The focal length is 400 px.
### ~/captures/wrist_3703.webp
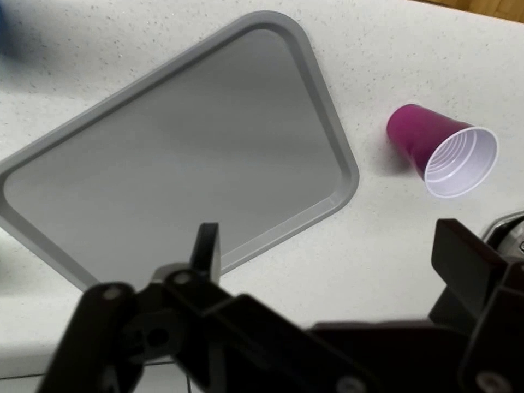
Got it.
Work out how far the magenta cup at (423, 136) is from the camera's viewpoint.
46.8 cm
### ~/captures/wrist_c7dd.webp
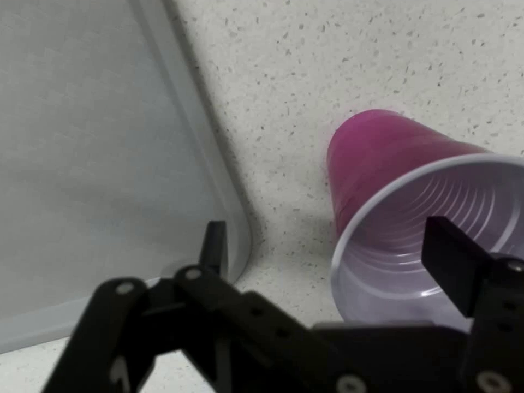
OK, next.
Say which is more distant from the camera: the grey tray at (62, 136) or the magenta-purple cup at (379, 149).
The grey tray
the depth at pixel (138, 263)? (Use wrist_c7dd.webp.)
28.7 cm
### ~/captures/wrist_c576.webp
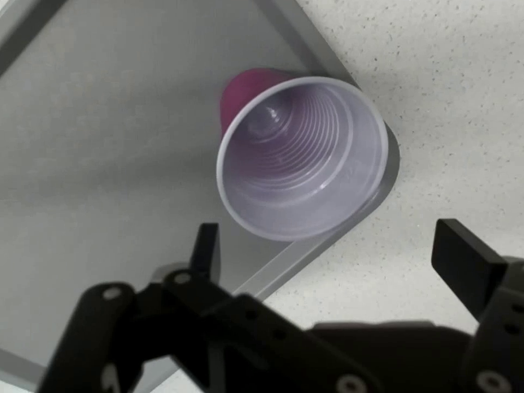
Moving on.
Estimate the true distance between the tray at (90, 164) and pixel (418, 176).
29.1 cm
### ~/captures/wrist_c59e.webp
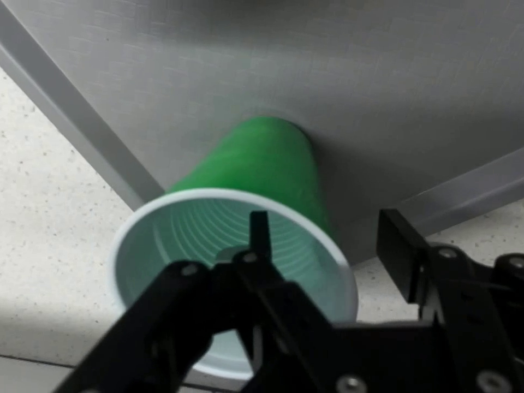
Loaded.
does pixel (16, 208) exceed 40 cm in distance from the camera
No
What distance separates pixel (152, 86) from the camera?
23.2 cm
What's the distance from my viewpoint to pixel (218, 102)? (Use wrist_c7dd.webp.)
23.6 cm
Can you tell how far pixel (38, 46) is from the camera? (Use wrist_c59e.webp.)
22.7 cm
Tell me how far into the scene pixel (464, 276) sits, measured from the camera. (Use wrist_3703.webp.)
14.0 cm
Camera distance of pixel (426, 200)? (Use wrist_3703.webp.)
64.5 cm
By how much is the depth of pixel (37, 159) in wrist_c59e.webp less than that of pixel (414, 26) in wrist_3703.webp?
20.5 cm
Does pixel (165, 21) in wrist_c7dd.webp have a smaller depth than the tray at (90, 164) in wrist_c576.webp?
Yes
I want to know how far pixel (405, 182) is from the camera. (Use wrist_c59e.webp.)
24.5 cm
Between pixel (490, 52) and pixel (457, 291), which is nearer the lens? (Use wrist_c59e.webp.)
Pixel (457, 291)
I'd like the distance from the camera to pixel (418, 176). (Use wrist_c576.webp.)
38.2 cm
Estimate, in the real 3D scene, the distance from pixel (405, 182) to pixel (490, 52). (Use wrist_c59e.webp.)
8.1 cm
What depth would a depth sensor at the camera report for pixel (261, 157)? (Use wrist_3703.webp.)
51.9 cm
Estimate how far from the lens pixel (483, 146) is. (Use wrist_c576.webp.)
38.1 cm
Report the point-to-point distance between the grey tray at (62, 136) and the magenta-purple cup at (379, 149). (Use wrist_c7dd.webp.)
18.7 cm
